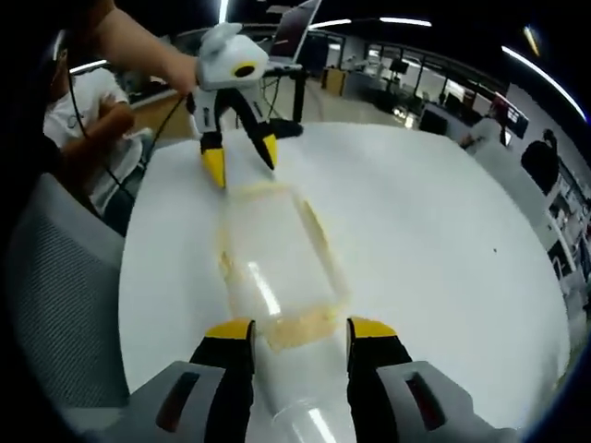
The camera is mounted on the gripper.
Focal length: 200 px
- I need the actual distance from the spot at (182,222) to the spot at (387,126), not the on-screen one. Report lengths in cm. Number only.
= 65.7
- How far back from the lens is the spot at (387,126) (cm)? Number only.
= 55.7
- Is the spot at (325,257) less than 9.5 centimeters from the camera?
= no
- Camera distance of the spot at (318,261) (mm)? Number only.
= 205
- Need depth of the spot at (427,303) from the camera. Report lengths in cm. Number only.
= 17.9
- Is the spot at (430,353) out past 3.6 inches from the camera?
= yes
